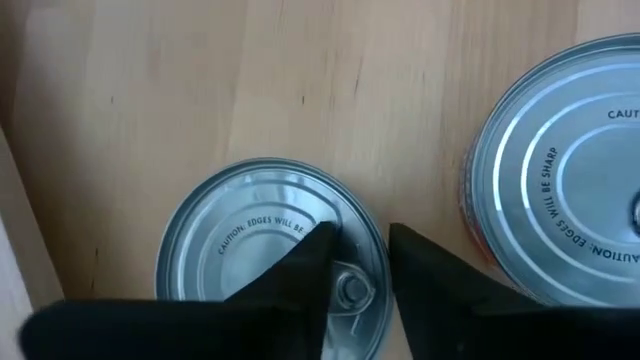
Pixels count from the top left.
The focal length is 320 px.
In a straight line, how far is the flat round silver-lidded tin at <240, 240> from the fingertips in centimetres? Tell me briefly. It's 4 cm.
